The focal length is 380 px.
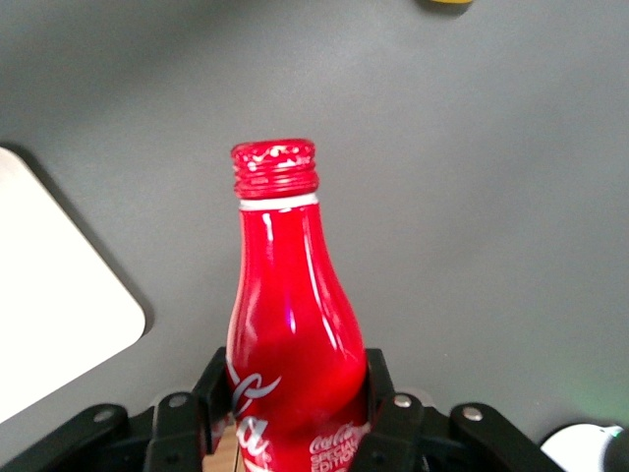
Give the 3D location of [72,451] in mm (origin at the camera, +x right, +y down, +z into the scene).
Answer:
(-59, 51, 90)

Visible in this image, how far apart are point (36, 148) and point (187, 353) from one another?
0.948 ft

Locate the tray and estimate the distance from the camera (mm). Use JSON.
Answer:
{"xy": [49, 294], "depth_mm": 436}

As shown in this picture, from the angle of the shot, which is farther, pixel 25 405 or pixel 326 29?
pixel 25 405

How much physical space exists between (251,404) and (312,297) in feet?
0.126

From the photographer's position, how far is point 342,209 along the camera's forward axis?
1.522 ft

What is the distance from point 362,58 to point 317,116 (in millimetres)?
82

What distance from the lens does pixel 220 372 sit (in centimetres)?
13.1

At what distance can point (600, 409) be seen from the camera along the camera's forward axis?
1.913ft

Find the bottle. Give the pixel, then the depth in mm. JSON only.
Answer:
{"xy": [293, 324], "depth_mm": 113}

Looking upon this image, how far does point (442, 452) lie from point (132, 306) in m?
0.440

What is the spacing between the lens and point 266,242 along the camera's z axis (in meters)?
0.114

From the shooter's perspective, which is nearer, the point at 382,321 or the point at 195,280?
the point at 195,280

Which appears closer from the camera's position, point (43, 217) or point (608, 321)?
point (43, 217)

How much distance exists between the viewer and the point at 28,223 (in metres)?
0.417

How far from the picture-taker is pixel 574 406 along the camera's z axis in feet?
1.886

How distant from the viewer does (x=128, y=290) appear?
45.2cm

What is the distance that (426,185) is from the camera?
18.52 inches

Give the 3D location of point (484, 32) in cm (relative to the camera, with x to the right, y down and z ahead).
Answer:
(19.3, -23.9, 43.9)
